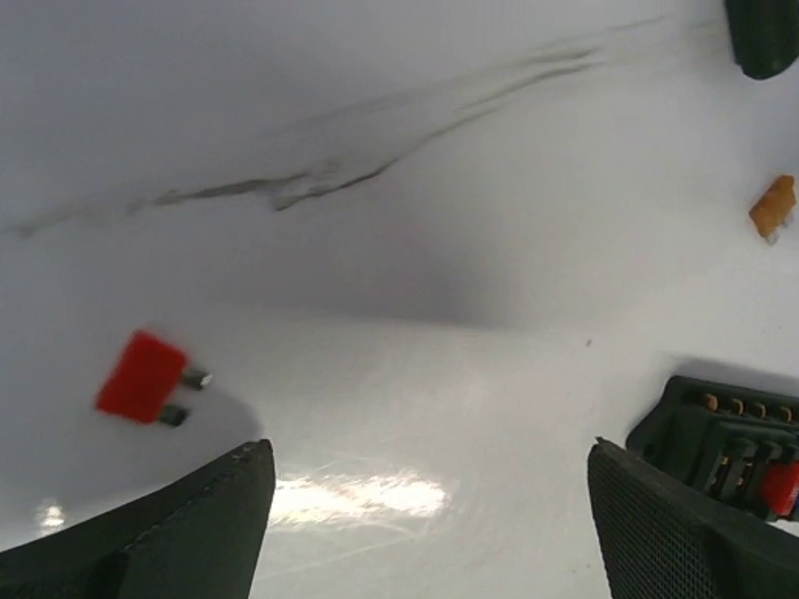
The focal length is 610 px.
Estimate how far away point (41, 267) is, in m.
0.119
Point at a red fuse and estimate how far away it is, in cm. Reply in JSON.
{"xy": [152, 368], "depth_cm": 13.3}
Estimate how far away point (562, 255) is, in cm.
17.8
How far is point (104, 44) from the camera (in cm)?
11.2
